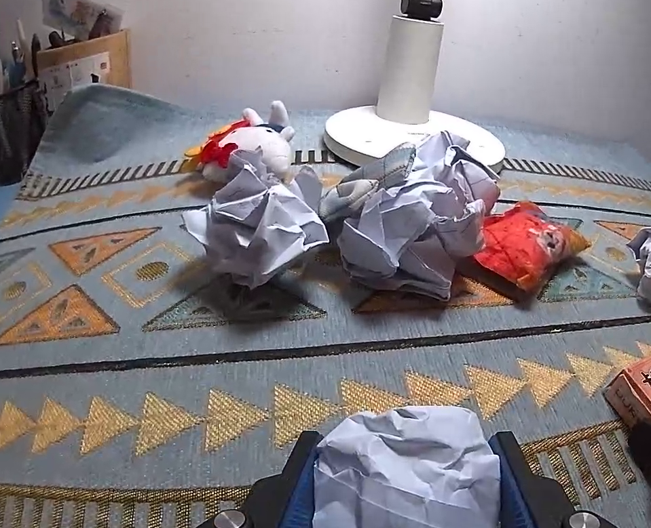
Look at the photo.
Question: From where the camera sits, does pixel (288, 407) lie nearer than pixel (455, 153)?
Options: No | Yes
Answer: Yes

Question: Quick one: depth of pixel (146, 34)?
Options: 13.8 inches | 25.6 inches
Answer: 13.8 inches

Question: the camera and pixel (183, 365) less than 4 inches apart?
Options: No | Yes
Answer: No

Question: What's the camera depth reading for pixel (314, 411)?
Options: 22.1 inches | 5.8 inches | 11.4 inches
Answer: 5.8 inches

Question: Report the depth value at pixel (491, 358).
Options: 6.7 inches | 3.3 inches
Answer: 6.7 inches

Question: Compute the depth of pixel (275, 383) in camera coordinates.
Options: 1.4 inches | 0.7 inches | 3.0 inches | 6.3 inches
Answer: 6.3 inches

